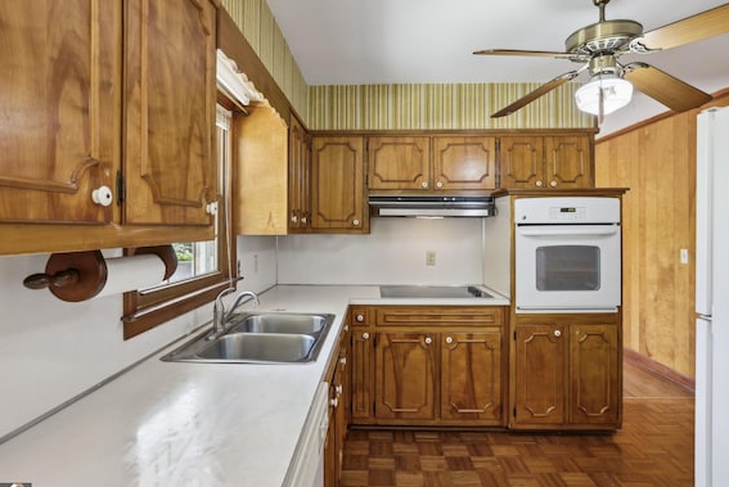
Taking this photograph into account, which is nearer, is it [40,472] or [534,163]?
[40,472]

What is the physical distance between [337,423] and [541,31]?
7.64 feet

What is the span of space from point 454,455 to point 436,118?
7.55ft

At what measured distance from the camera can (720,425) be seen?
1.39 meters

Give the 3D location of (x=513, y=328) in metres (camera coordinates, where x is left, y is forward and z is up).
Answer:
(-0.98, 2.62, -0.56)

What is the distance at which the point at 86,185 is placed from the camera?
66 centimetres

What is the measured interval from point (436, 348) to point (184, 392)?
1.83 meters

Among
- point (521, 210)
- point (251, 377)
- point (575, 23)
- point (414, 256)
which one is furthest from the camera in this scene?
point (414, 256)

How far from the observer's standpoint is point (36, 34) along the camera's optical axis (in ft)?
1.81

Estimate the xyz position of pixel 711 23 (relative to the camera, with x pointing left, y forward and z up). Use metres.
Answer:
(-1.19, 1.35, 0.75)

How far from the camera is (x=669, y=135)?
358 centimetres

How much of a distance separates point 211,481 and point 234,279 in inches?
62.0

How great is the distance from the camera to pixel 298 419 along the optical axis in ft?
3.33

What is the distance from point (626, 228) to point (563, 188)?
7.06 ft

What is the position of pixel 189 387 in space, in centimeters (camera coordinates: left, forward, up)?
(53, 120, -44)

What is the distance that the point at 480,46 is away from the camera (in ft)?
7.73

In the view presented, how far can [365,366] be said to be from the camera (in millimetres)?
2682

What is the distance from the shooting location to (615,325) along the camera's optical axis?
8.57 feet

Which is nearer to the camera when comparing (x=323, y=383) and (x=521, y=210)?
(x=323, y=383)

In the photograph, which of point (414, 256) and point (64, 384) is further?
point (414, 256)

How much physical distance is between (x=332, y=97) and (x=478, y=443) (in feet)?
8.67

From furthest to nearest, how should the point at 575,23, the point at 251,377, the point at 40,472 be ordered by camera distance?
1. the point at 575,23
2. the point at 251,377
3. the point at 40,472

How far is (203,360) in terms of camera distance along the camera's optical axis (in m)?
1.42
